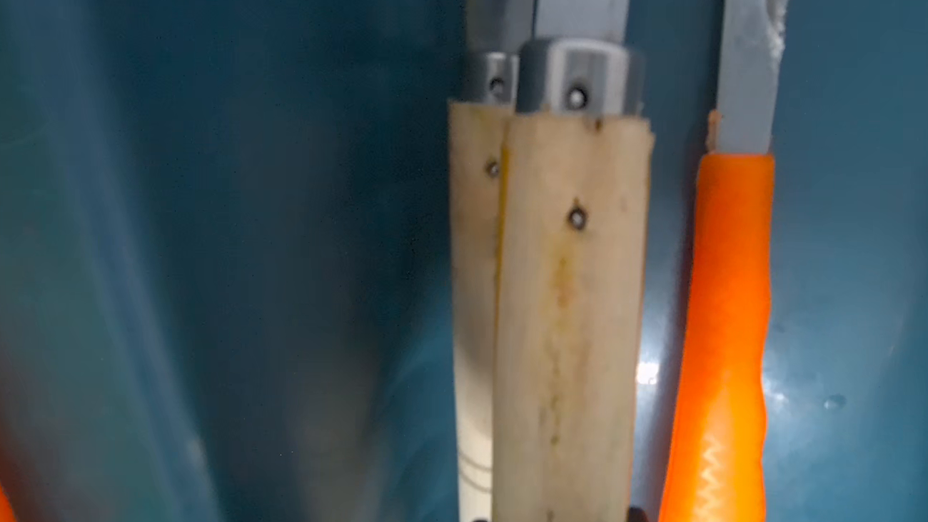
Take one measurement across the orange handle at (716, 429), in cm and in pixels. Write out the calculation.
Actual span ≈ 2.1 cm
Edge pixels: (673, 428), (764, 432)
Apparent span = √((764 − 673)² + (432 − 428)²) = 91 px
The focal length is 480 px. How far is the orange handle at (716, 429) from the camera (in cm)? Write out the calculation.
Depth = focal length × actual span ÷ apparent span = 480 × 2.1 ÷ 91 = 11.1 cm
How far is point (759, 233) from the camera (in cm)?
10.3
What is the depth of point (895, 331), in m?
0.120
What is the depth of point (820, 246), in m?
0.114
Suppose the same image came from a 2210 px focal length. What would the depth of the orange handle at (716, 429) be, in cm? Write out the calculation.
Depth = focal length × actual span ÷ apparent span = 2210 × 2.1 ÷ 91 = 51.0 cm
